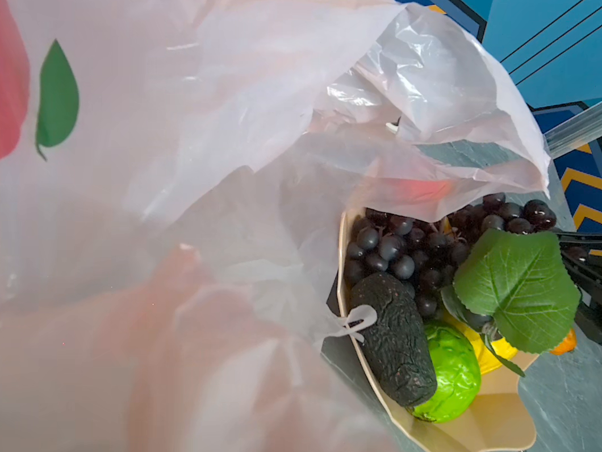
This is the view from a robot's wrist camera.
Could you tell me whether the blackish avocado would fit into a gap 2.4 cm wide? (yes/no) No.
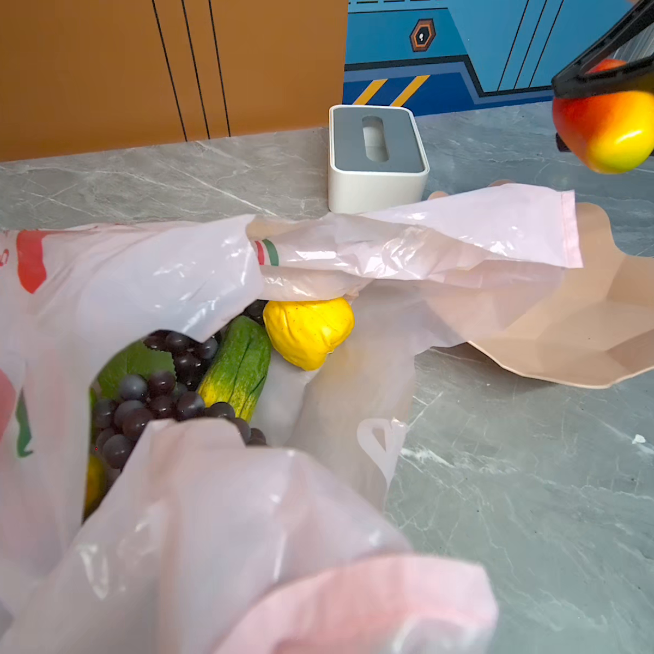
Could you tell me whether the yellow fruit located at (307, 328) would fit into a gap 10 cm wide? (yes/no) Yes.
